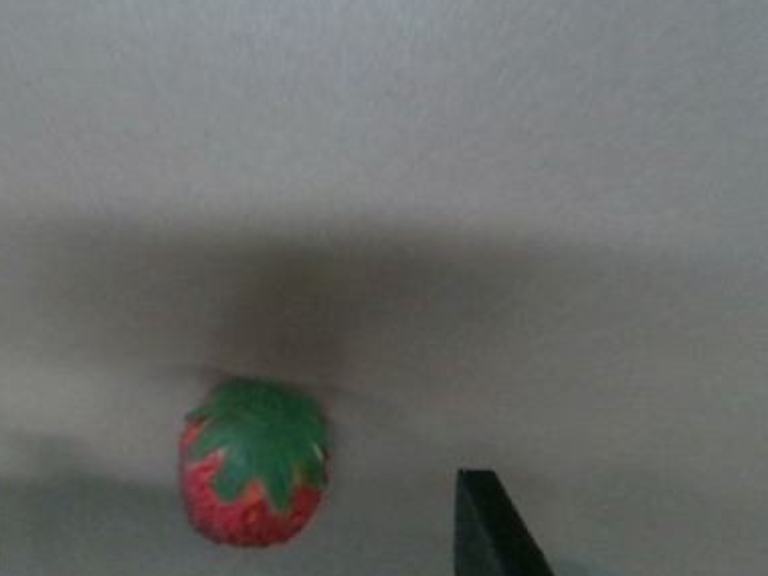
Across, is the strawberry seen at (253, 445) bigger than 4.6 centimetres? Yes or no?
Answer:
No.
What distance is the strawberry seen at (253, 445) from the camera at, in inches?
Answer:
It's roughly 5.9 inches from the lens.
